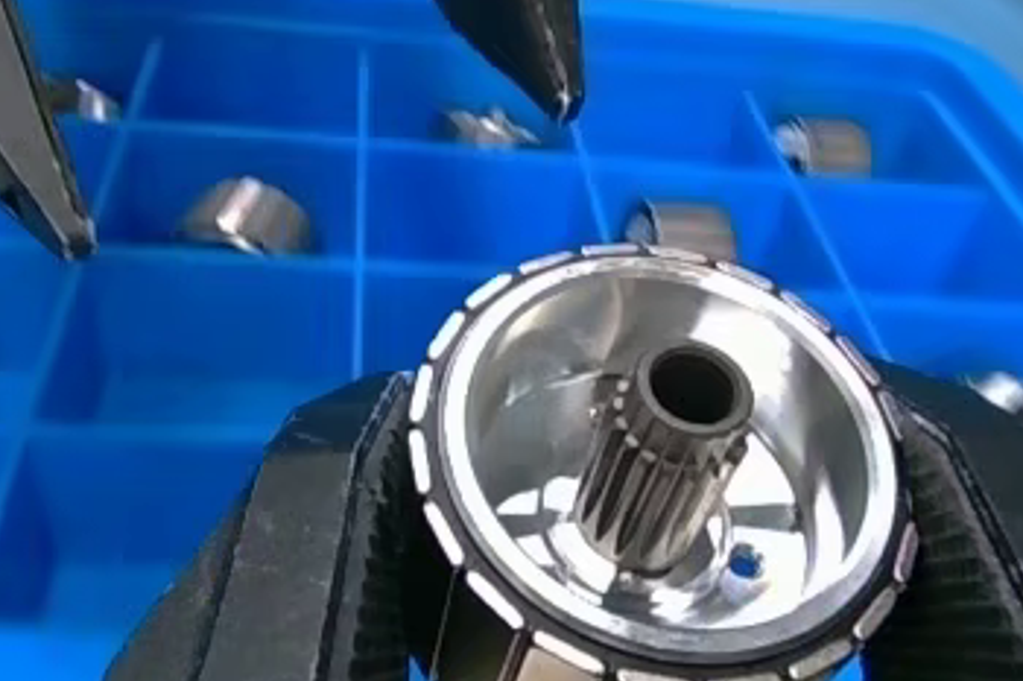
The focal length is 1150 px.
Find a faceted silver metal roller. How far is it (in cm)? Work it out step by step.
Position in the image: (667, 533)
Edge pixels: (422, 518), (907, 518)
Size in the image = 907 − 422 = 485 px
Real size ≈ 3.3 cm
Depth = focal length × real size / size in the image = 1150 × 3.3 / 485 = 7.8 cm
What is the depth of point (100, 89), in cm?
28.8
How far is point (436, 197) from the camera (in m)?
0.26
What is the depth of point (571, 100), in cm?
15.4
